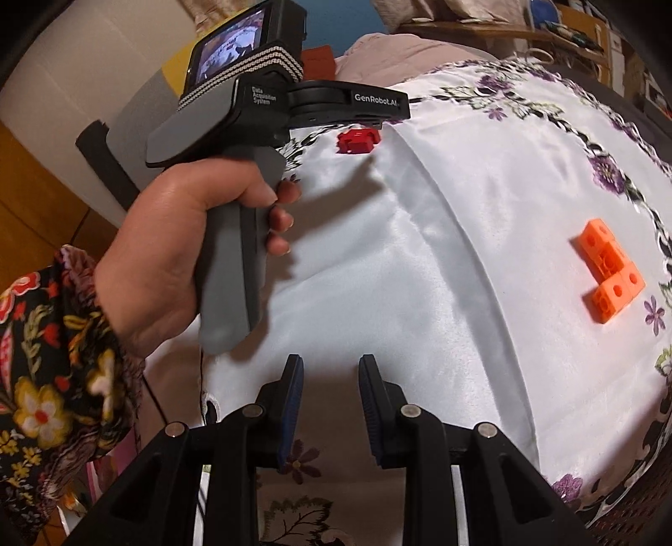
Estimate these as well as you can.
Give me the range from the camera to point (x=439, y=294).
About 14 centimetres

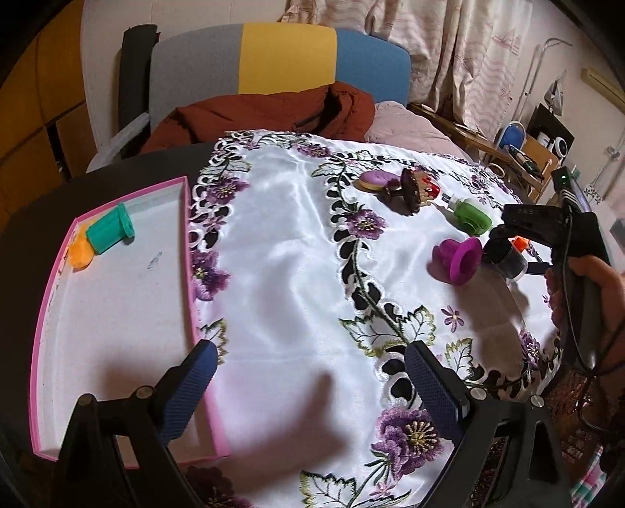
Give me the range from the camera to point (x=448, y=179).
About 44 centimetres

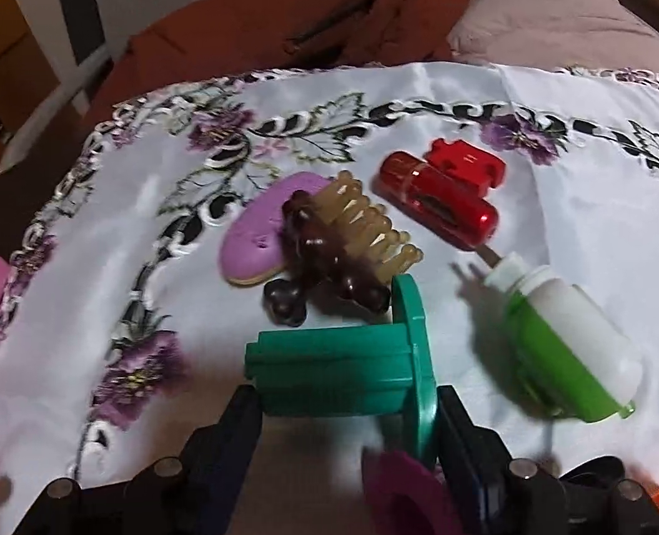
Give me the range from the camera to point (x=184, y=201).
About 25 centimetres

